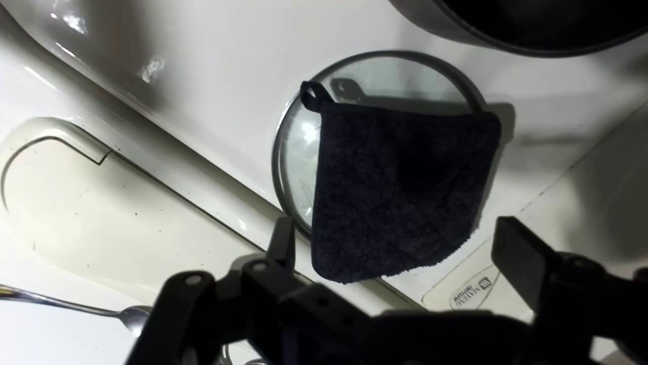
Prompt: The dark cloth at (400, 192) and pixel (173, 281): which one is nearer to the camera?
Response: pixel (173, 281)

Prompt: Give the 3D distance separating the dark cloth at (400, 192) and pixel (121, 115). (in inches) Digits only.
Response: 9.1

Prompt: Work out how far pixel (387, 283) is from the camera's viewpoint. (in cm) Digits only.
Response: 40.4

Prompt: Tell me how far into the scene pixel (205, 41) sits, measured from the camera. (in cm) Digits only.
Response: 28.2

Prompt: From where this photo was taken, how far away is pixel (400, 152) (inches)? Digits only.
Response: 10.2

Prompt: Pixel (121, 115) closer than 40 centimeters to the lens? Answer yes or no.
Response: yes

